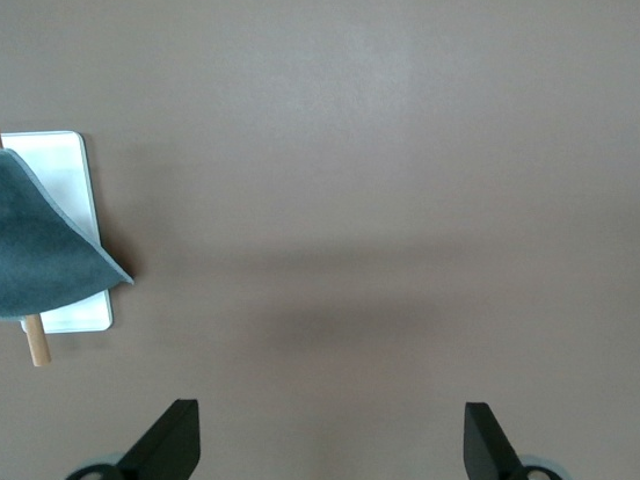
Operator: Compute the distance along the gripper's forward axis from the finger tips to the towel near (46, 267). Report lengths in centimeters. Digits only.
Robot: 28.3
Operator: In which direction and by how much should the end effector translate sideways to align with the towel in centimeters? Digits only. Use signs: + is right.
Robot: -30.7
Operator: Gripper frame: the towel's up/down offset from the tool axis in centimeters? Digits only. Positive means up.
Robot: 1.1
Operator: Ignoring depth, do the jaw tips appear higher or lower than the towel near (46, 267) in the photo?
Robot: lower
